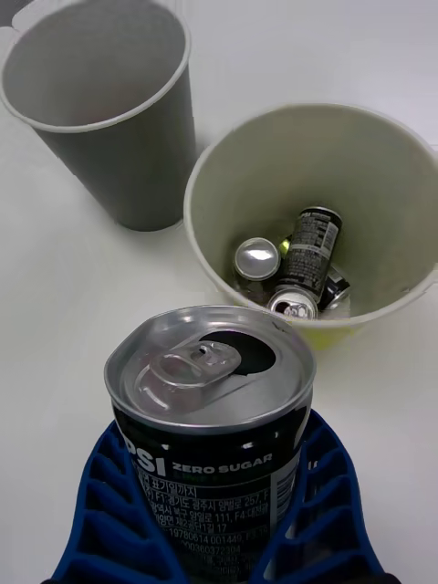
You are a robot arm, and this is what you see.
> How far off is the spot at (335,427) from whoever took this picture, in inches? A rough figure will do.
around 17 inches
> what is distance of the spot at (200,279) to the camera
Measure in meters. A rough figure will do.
around 0.51 meters
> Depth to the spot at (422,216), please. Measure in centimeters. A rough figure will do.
around 30 centimeters
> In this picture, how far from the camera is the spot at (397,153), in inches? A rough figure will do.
around 12 inches
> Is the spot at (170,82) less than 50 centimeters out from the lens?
yes
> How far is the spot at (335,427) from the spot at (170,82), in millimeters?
around 416 millimeters
